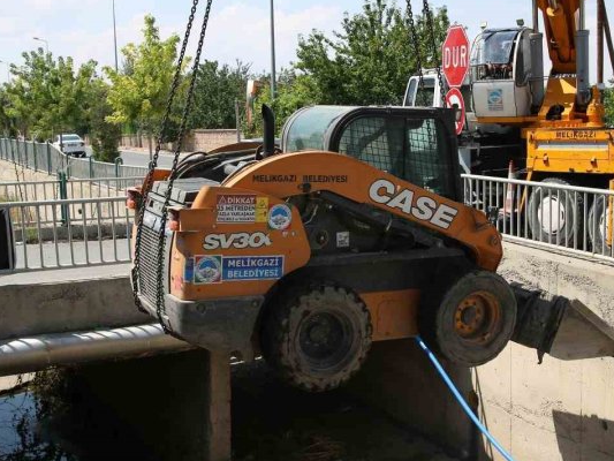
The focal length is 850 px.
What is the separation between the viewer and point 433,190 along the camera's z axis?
22.0ft

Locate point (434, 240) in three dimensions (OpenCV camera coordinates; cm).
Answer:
(98, 7, 647)

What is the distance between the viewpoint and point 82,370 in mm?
15858

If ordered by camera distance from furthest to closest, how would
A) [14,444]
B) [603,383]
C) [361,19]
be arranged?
[361,19], [14,444], [603,383]

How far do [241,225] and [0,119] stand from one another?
169ft

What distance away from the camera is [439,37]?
28.2 meters

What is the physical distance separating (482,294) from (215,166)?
92.3 inches

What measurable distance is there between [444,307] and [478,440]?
598 cm

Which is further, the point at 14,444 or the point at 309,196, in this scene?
the point at 14,444

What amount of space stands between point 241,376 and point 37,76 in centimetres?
2218

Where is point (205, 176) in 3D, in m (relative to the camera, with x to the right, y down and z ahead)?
(-0.80, -0.42, 6.79)

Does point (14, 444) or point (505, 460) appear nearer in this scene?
point (505, 460)

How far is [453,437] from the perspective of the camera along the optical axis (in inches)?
480

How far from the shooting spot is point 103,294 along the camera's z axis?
10.4 metres

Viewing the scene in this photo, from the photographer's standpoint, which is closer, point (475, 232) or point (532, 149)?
point (475, 232)

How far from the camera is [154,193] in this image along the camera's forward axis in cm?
644

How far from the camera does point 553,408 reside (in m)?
9.75

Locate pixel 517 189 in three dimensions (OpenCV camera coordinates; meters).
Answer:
(2.73, -0.53, 11.00)

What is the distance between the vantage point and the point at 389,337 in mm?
6503

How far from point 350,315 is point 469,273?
1.03 meters

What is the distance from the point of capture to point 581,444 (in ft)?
30.6

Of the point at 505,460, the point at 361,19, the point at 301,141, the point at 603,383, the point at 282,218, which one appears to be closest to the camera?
the point at 282,218

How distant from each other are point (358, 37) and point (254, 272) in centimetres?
2134
